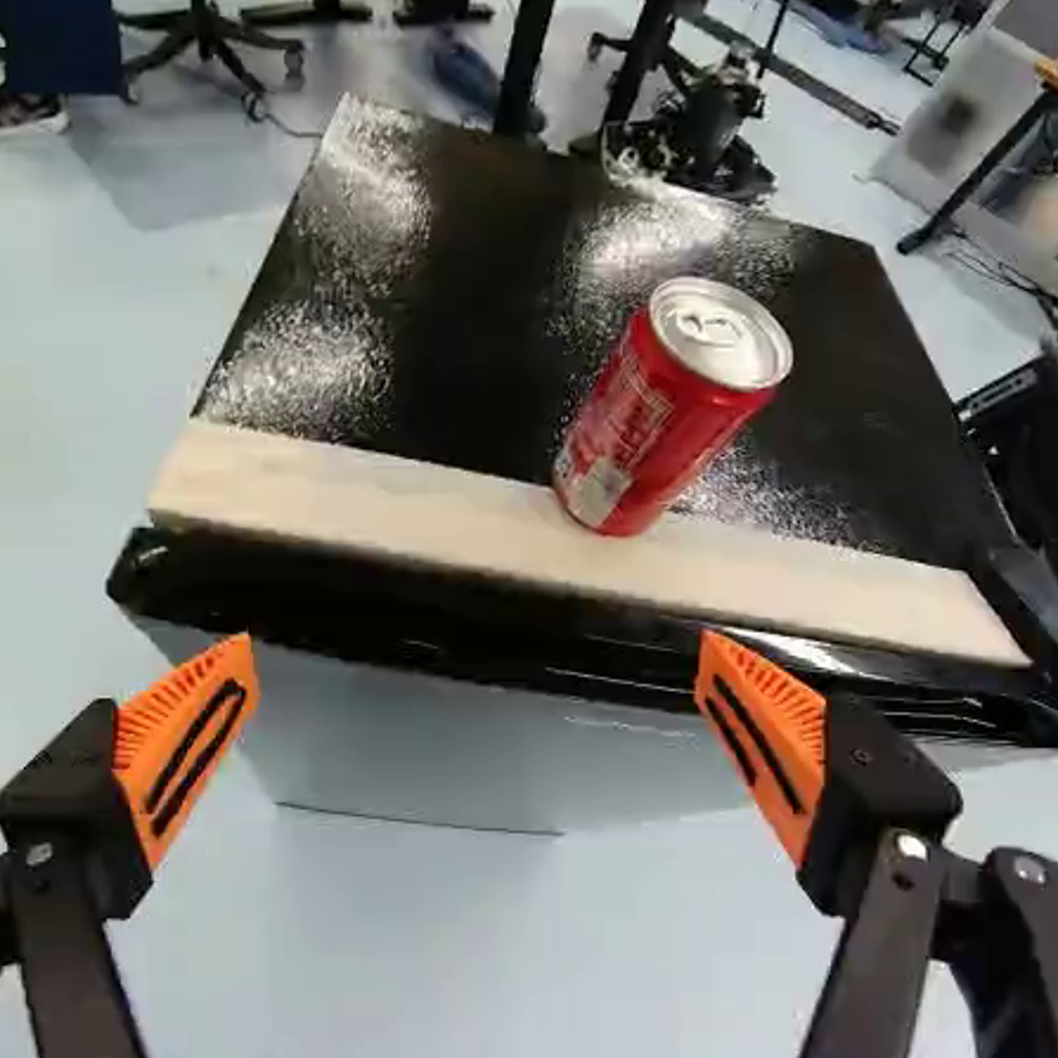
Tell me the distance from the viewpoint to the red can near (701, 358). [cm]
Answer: 18.8
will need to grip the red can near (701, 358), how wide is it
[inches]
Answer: 2.1
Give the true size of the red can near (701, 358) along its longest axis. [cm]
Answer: 10.7
